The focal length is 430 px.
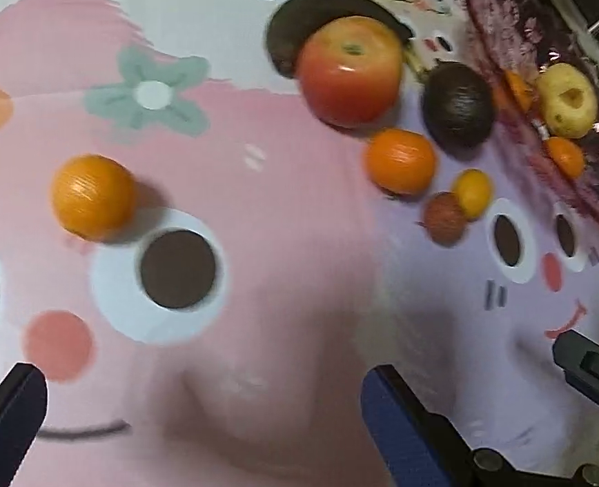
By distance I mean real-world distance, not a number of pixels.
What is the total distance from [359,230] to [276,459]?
0.443ft

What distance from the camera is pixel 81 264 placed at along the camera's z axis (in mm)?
183

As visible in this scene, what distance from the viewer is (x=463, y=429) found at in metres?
0.244

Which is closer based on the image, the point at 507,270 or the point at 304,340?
the point at 304,340

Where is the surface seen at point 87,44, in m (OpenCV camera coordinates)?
(-0.123, -0.125, 0.217)

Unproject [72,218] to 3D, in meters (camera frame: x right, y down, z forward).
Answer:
(-0.095, -0.011, 0.162)

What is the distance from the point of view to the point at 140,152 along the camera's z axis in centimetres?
21.1

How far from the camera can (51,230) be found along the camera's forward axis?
0.181 meters

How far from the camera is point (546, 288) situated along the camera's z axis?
31.2 cm

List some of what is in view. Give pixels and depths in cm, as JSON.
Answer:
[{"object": "lone orange", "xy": [93, 198], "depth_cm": 16.1}, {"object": "brown wrinkled fruit", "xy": [446, 217], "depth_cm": 25.0}, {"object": "dark avocado", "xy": [457, 105], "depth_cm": 25.9}, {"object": "red apple", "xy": [350, 70], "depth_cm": 22.1}, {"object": "small yellow fruit", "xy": [473, 192], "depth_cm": 26.6}]

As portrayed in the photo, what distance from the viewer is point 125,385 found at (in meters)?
0.176

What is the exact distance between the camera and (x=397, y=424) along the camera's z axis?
9.4cm

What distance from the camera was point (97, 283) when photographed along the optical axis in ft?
0.604

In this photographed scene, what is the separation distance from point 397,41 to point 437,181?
0.329ft

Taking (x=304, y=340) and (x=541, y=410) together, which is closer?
(x=304, y=340)

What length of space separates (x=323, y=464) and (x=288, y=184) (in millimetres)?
154

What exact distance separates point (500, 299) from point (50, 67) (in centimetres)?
33.4
